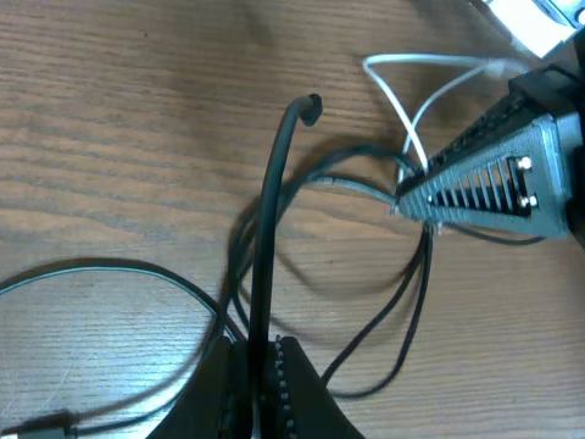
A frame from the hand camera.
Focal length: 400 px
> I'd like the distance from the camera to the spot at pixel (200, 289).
Roughly 25.8 centimeters.
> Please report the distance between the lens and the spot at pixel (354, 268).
Approximately 28.9 centimeters.
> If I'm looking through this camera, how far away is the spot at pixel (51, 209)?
I'd say 23.3 centimeters.
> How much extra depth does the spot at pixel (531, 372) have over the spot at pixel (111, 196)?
Depth difference is 8.6 centimeters.
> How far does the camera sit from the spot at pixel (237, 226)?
That's 26.6 centimeters.
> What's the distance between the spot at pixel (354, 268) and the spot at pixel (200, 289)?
My estimate is 11.0 centimeters.
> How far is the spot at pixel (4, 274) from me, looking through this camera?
22.5 centimeters.
